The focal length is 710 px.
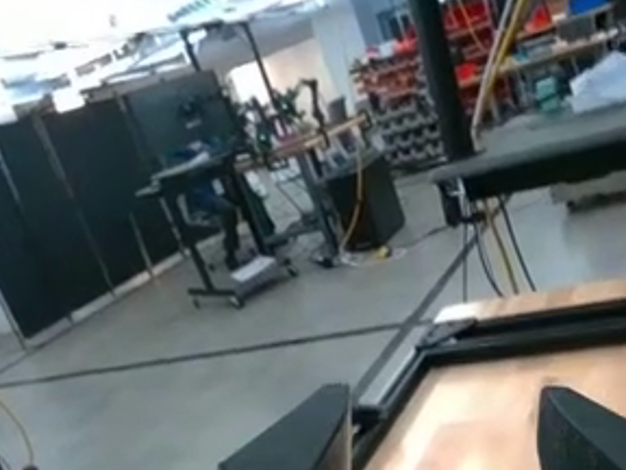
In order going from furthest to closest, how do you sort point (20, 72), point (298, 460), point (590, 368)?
point (20, 72) > point (590, 368) > point (298, 460)

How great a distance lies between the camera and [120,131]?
6.14 m

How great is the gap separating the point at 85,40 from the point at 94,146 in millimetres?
955

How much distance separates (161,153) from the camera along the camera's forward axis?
6.03m

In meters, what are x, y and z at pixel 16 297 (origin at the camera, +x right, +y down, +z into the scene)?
(-2.222, 0.480, 5.510)

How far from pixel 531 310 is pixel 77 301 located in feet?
17.34

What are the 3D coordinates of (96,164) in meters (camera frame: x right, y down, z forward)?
(-1.744, -0.561, 5.997)

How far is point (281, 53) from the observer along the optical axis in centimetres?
636.2

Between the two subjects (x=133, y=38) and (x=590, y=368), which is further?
(x=133, y=38)

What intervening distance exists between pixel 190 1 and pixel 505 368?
6042 millimetres

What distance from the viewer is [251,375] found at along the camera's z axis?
368.1 cm

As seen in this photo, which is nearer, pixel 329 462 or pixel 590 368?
pixel 329 462

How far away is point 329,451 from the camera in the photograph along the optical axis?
81mm

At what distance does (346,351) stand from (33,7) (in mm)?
4244

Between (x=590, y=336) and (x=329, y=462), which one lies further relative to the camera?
(x=590, y=336)

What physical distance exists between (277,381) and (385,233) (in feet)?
6.96

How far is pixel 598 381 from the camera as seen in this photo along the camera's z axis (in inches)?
28.93

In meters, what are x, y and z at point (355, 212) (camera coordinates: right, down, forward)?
(0.328, -0.162, 5.279)

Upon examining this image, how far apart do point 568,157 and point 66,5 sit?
19.290ft

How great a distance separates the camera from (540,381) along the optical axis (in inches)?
31.13

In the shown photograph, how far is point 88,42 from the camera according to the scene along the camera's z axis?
6259mm

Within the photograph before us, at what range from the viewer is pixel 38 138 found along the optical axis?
18.859ft

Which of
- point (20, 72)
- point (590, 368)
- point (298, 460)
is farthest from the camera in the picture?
point (20, 72)
